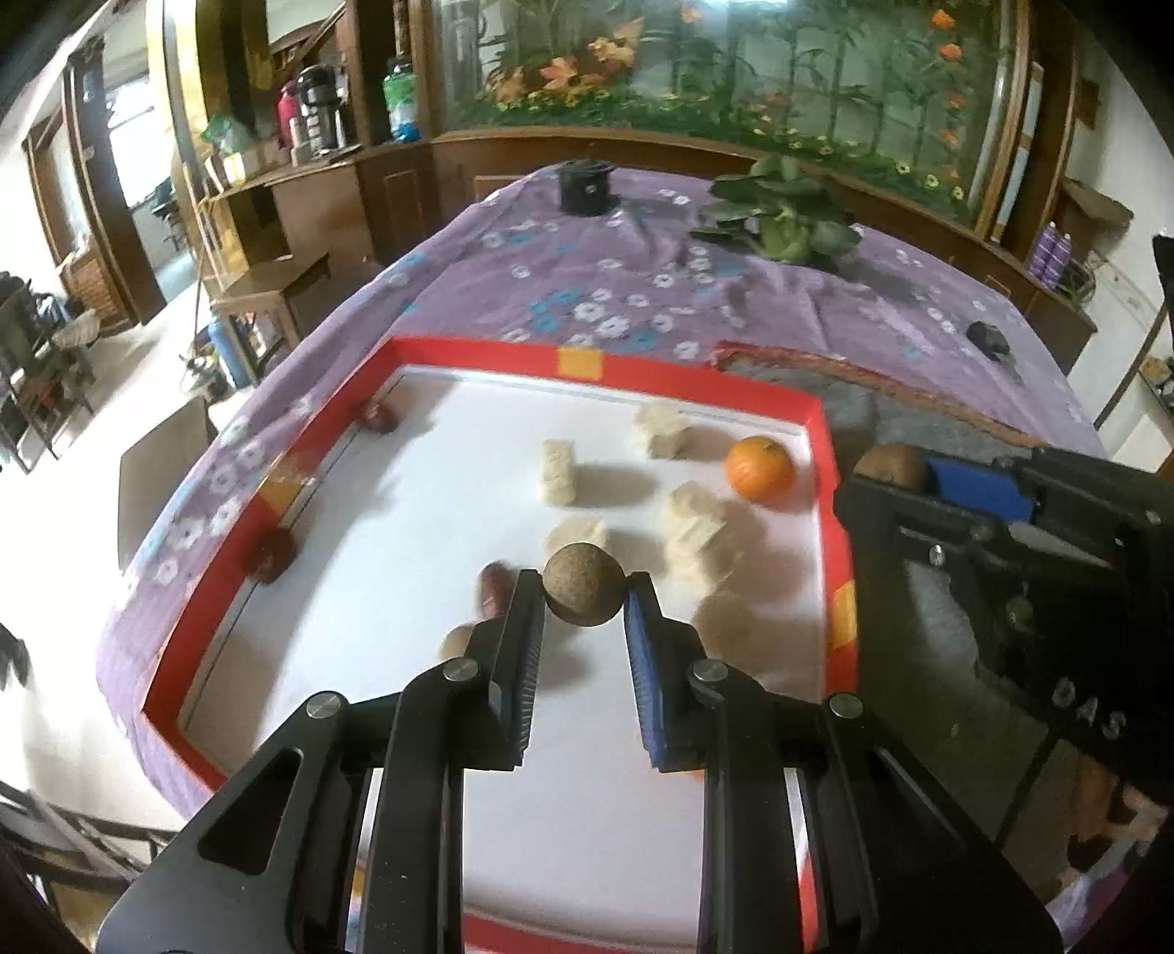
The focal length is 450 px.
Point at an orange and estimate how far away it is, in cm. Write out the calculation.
Position in the image: (760, 468)
Opposite edges: (744, 438), (773, 497)
Size in the image = sqrt((773 - 744)^2 + (497 - 438)^2) = 66 px
Real size ≈ 3.0 cm
Depth = focal length * real size / size in the image = 450 * 3.0 / 66 = 20.5 cm
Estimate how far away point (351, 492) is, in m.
0.209
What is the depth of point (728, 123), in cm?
94.3
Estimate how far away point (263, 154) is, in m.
1.074
